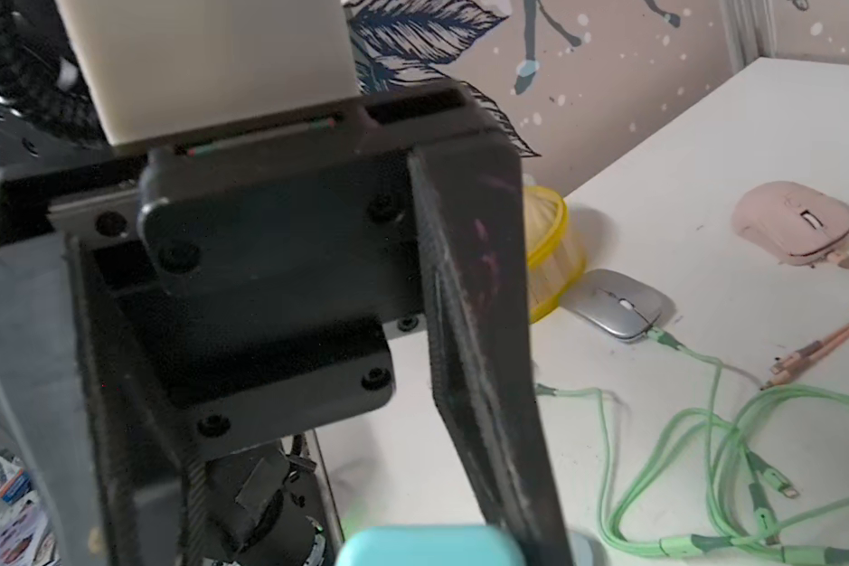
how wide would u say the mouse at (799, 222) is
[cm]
6.0 cm
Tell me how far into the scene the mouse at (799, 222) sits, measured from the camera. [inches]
19.5 in
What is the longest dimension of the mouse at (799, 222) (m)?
0.089 m
